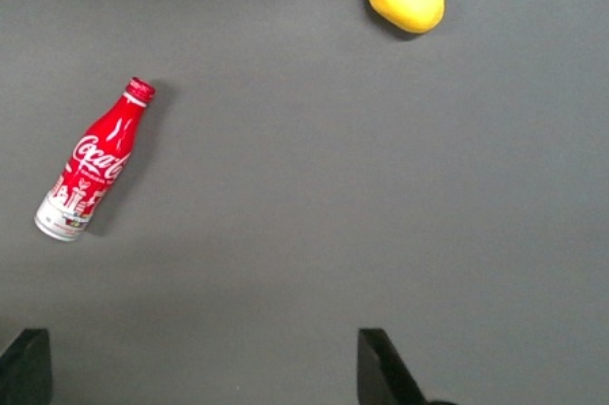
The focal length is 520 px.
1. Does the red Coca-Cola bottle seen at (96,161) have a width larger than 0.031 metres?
Yes.
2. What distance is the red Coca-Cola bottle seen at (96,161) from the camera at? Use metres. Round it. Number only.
0.54
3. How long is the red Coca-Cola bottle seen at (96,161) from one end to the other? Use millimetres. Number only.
187
